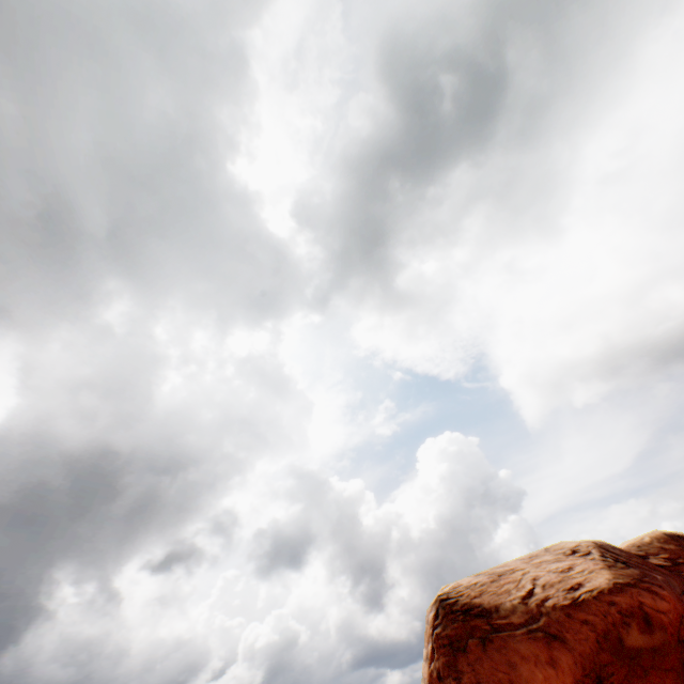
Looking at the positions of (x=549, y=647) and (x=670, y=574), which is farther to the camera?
(x=670, y=574)

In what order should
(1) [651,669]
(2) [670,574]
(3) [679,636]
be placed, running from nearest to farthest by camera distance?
(1) [651,669] → (3) [679,636] → (2) [670,574]

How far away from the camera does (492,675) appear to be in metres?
12.5

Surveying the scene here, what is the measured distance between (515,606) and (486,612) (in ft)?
3.88

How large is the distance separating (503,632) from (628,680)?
3917 mm

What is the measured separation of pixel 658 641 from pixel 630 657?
1.25 metres

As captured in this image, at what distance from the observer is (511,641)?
12750mm

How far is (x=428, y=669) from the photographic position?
14523 millimetres

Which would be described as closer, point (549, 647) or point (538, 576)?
point (549, 647)

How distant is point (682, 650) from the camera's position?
40.4ft

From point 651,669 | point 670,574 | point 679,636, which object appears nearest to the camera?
point 651,669

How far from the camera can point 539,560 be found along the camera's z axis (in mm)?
17438

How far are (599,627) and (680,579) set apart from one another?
796cm

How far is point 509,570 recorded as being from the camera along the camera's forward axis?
16844mm

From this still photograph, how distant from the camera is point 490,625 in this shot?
13570 millimetres

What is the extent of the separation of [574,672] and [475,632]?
3.30 meters

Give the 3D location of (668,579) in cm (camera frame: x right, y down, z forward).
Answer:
(1453, 1058, 1522)

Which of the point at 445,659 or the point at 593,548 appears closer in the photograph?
the point at 445,659

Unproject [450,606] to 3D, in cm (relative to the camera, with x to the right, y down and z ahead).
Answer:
(475, 1157, 1496)

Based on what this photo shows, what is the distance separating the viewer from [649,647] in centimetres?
1204

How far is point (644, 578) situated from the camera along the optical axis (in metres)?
14.1

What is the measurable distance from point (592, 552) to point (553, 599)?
4.55 metres

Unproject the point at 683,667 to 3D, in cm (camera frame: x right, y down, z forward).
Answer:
(1203, 1146, 1205)
